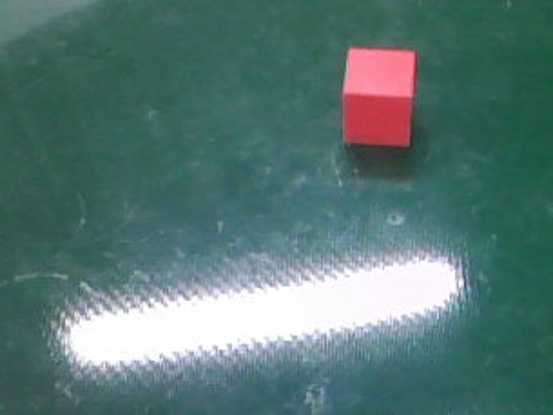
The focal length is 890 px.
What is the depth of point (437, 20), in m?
0.528
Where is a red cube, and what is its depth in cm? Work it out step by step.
Pixel: (379, 96)
Opposite edges: (376, 145), (381, 47)
Span in pixels = sqrt((381 - 376)^2 + (145 - 47)^2) = 98 px
Physical span: about 5.0 cm
Depth = focal length * physical span / span in pixels = 890 * 5.0 / 98 = 45.4 cm
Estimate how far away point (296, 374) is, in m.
0.377
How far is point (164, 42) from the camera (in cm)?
51.3
